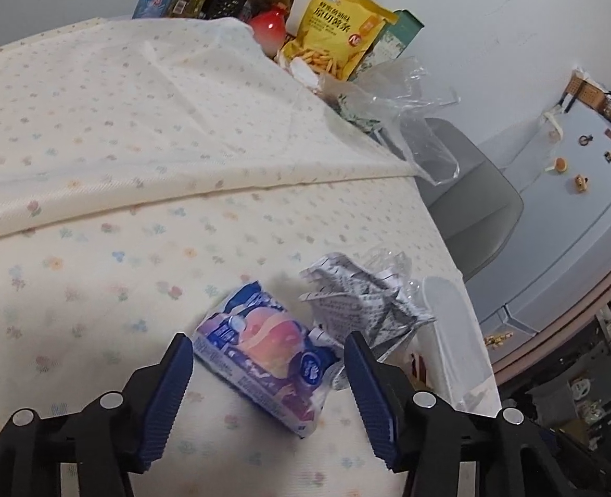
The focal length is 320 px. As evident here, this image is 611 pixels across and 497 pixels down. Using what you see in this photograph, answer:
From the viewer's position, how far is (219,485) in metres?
0.105

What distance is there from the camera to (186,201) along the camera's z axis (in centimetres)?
20.4

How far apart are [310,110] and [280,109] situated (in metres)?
0.086

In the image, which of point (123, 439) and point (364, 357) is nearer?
point (123, 439)

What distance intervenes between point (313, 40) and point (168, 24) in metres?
0.410

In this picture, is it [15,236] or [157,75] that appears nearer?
[15,236]

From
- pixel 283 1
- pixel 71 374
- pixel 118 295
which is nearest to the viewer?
pixel 71 374

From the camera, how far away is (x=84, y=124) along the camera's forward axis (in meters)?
0.190

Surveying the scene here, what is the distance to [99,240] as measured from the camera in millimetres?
145

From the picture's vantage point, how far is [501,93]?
38.00 inches

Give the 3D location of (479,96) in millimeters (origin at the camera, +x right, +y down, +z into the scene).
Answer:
(673, -569, 980)

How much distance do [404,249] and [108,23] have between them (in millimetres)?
561

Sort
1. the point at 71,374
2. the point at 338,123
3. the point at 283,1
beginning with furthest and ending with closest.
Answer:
the point at 283,1 → the point at 338,123 → the point at 71,374

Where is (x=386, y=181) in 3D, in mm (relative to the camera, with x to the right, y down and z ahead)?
(131, -107, 495)

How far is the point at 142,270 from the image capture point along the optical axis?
0.500ft

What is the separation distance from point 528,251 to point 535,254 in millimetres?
34

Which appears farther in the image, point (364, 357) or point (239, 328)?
point (239, 328)

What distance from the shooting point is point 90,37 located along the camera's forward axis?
29.9cm

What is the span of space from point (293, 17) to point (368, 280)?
86.2 centimetres

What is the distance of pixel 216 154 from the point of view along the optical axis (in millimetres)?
247

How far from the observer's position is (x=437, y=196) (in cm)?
83.7

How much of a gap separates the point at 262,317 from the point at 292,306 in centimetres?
4.8

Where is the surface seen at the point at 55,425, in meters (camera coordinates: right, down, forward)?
(-0.066, 0.048, 0.056)
